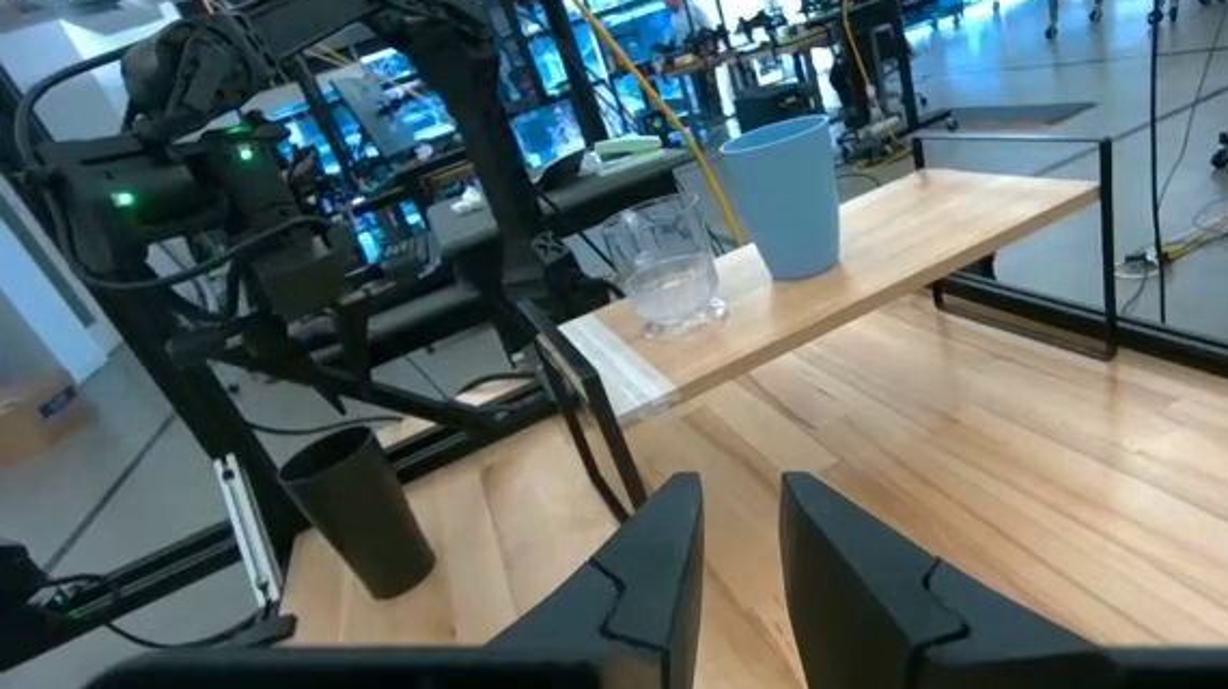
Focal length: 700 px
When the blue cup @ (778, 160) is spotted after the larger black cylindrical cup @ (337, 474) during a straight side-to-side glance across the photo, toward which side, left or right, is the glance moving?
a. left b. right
b
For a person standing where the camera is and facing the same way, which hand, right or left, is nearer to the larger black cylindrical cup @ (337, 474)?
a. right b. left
b
